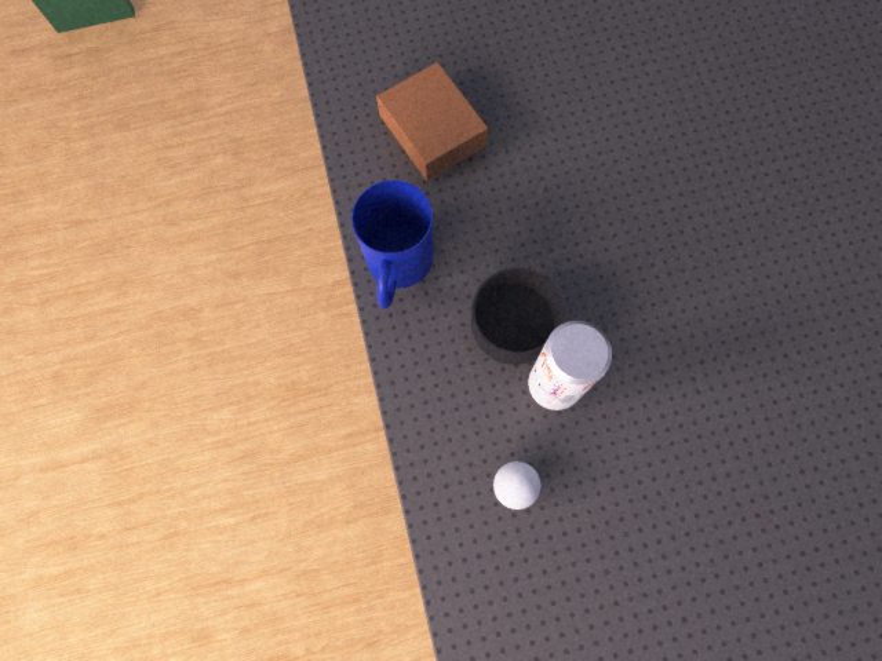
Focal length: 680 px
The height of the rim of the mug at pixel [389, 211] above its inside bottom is 0.094 meters.
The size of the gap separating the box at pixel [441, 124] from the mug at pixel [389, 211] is 0.055 meters.
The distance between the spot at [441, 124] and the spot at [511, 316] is 0.214 meters.
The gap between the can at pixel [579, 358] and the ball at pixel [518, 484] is 0.059 meters.
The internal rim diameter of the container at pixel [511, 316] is 0.081 meters.
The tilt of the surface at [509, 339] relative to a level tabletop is 0°.
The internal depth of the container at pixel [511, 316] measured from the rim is 0.038 meters.
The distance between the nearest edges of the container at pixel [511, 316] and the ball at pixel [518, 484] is 0.097 meters.
